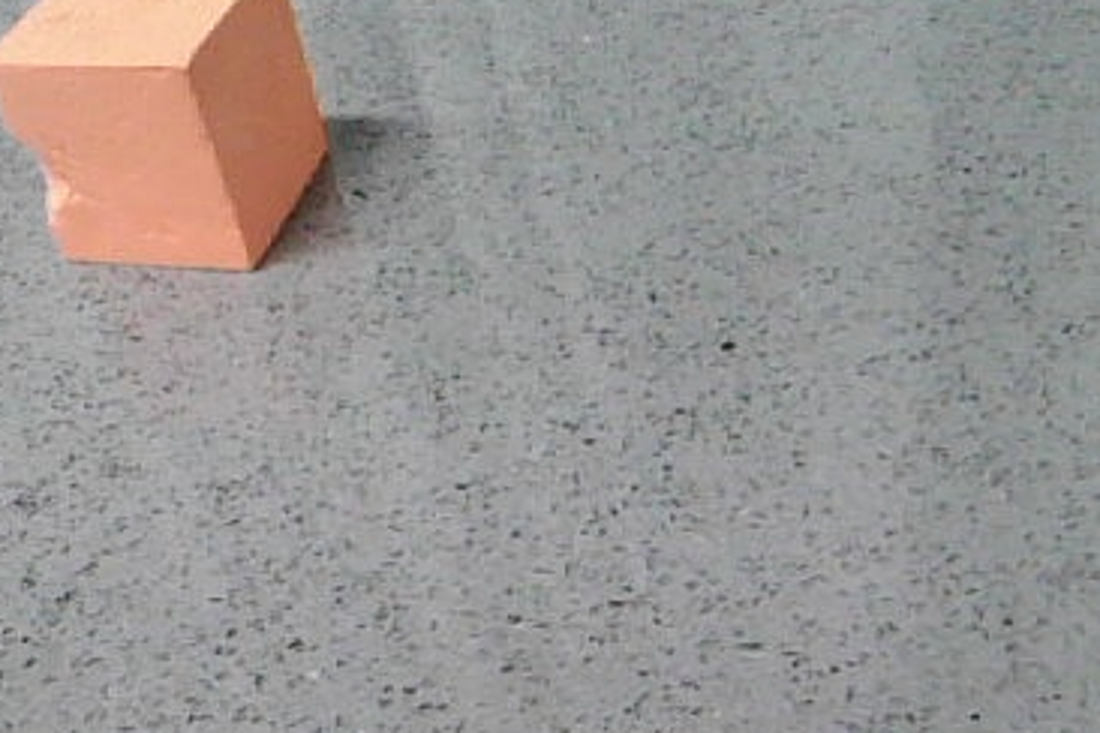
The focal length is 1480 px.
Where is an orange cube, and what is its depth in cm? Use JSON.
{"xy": [154, 82], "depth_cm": 36.3}
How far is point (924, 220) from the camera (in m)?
0.37
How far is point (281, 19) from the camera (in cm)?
40.1
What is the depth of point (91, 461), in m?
0.35
